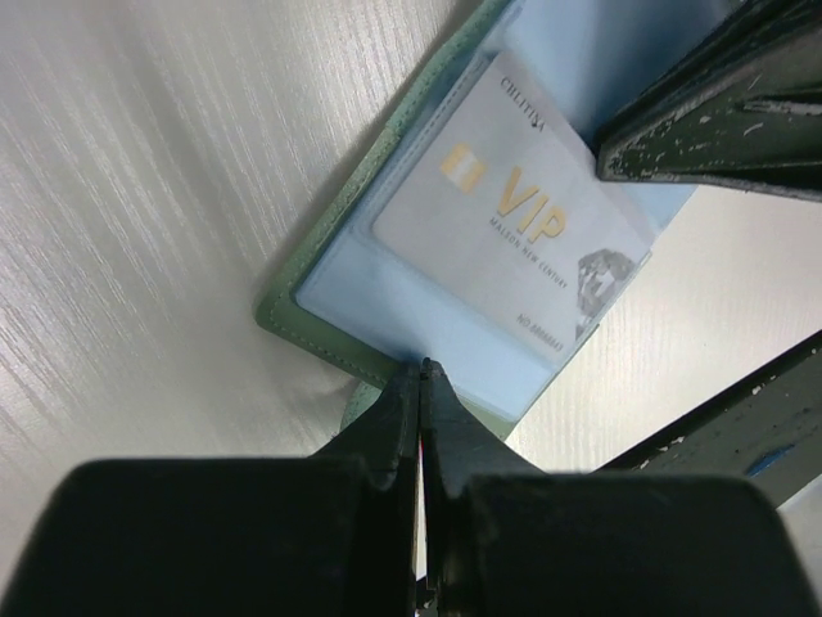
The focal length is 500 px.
Would you say the silvery-grey plastic VIP card is left or right of the gripper?
right
Figure out the distance from the fingertips to the card holder located at (347, 298). (Unit: m) Roughly is fine. Number only.
0.03
How far must I push the gripper forward so the fingertips line up with the silvery-grey plastic VIP card in m? Roughly is fine. Number only.
0.03
